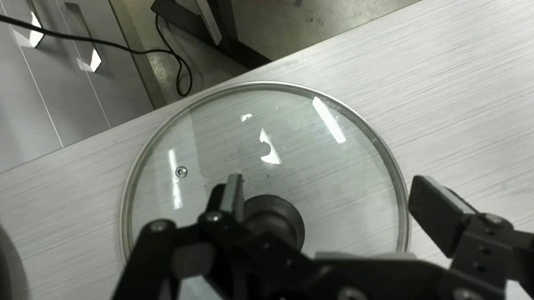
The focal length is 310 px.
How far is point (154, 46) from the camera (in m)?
1.19
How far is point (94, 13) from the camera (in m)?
0.87
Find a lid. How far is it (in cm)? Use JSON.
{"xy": [271, 131], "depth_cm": 27.9}
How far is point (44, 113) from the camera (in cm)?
52.2
